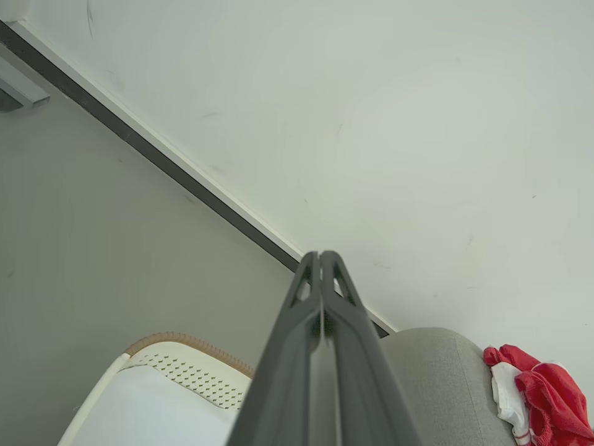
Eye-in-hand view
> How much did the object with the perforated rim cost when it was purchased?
The photo does not reveal what that object cost.
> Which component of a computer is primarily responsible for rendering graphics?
The graphics processing unit (GPU).
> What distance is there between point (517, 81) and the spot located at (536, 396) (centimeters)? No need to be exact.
56 cm
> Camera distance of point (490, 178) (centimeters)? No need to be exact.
64 cm
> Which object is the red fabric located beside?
The red fabric is next to a rounded grey object.
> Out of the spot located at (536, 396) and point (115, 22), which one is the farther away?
point (115, 22)
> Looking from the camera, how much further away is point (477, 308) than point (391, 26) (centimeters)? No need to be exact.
36 cm
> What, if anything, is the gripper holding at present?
The gripper does not appear to be holding anything.
